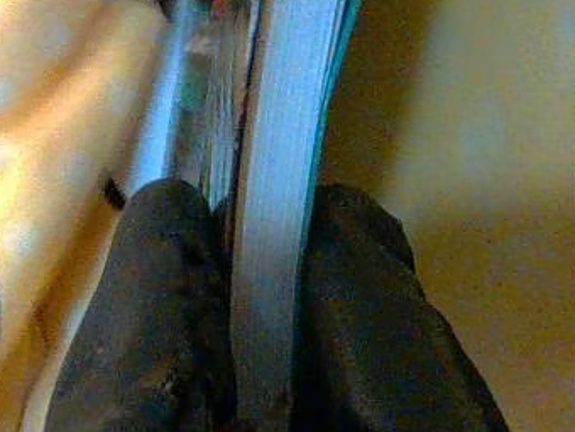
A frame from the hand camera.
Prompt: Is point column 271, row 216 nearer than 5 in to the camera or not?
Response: yes

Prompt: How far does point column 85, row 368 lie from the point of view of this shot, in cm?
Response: 6.5

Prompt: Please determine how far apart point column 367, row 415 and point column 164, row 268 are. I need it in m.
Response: 0.024

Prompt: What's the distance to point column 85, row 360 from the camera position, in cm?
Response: 6.6

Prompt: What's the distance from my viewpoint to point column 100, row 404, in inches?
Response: 2.4

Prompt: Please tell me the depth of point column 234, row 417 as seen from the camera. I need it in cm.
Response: 6.8

